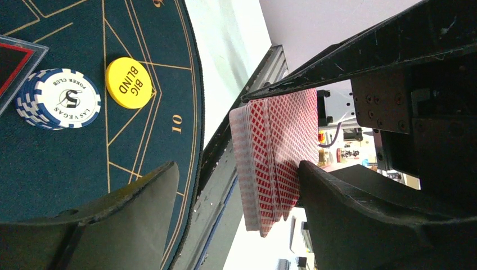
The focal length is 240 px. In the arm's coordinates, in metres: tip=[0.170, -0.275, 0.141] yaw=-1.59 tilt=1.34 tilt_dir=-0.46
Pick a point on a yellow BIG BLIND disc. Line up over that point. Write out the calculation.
Yellow BIG BLIND disc: pixel (128, 79)
Where the gripper would land: (236, 164)
Offset right in the image ≈ 0.010 m (as if seen from straight overhead; perspective puts the point's pixel left of the landing spot)
Offset up in the image ≈ 0.088 m
Image right, in the arm's axes = (cos(yaw), sin(yaw)) = (cos(-1.59), sin(-1.59)) = (-0.019, -1.000)
Image up, in the arm's axes = (-sin(yaw), cos(yaw)) = (1.000, -0.019)
Move = offset right · image right + offset up · image up = 0.010 · (-0.019, -1.000) + 0.088 · (1.000, -0.019) = (0.088, -0.012) m
Goal = tip + move = (0.170, -0.275) + (0.088, -0.012) = (0.258, -0.287) m
Distance to move = √(0.088² + (-0.012)²) = 0.089 m
Lined up before moving (within 0.02 m)? 0.089 ≥ 0.02, so no
